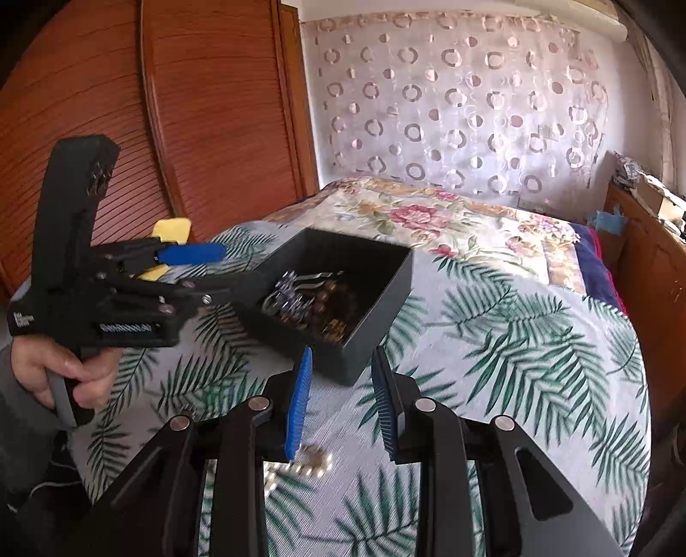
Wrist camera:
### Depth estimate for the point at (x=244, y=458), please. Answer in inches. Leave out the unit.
2.2

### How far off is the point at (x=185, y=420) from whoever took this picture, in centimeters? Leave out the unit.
6.5

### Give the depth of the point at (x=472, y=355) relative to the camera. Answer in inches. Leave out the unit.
8.1

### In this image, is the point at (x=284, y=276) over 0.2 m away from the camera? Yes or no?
yes

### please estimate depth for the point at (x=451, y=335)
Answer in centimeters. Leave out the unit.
22.6

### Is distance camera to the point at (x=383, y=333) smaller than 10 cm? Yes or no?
no

